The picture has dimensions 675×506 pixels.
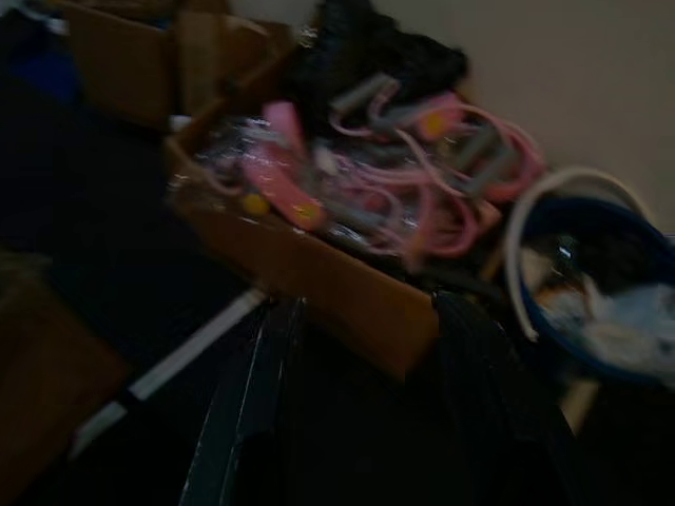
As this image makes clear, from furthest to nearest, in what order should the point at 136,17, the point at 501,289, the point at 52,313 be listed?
the point at 136,17
the point at 501,289
the point at 52,313

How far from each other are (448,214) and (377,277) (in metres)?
0.138

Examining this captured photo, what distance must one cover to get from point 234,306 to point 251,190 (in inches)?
13.38

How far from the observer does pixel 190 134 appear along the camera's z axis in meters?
0.640

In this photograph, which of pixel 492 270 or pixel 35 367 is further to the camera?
pixel 492 270

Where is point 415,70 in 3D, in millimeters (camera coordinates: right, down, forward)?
(126, -279, 684)

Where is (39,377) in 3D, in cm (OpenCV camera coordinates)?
(-20.5, 9.2, 29.7)

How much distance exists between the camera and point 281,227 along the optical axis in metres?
0.580

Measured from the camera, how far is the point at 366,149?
25.06 inches

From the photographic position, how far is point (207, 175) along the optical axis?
579 mm

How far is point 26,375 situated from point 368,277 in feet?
1.223

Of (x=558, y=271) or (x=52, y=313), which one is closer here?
(x=52, y=313)

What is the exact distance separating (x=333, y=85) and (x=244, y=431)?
677 millimetres

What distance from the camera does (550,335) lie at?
1.829 ft

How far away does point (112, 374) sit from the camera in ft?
1.228

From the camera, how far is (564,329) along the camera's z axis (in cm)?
60.1

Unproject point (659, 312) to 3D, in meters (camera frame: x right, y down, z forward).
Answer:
(0.443, 0.093, 0.586)

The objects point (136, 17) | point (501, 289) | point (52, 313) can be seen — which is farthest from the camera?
point (136, 17)

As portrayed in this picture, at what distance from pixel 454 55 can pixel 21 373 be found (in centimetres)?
70.0

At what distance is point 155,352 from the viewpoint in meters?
0.776

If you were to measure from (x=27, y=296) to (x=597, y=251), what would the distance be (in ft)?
2.274

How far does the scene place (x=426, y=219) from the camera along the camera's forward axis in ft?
1.845

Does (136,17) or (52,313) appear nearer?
(52,313)
